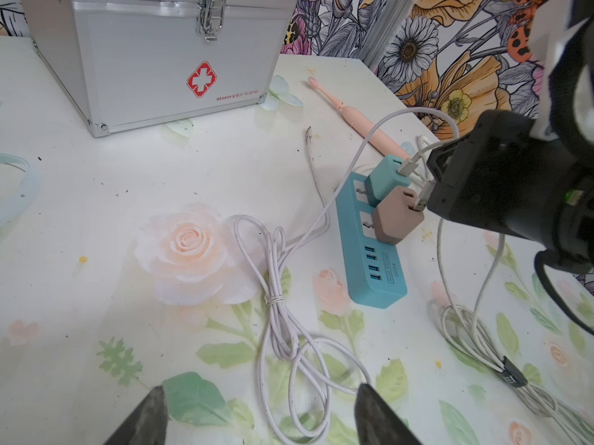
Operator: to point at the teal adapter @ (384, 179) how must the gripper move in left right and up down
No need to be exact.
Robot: right 14 centimetres, then up 0 centimetres
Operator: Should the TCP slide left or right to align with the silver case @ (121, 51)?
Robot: left
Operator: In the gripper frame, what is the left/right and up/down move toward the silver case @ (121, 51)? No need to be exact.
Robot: left 13 centimetres, then up 12 centimetres
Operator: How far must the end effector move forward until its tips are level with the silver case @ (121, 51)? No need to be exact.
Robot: 24 centimetres
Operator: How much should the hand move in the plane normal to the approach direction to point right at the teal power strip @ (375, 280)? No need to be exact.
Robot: right 11 centimetres, then down 7 centimetres
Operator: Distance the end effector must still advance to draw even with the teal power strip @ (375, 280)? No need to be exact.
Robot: 18 centimetres
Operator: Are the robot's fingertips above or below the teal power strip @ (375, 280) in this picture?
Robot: below
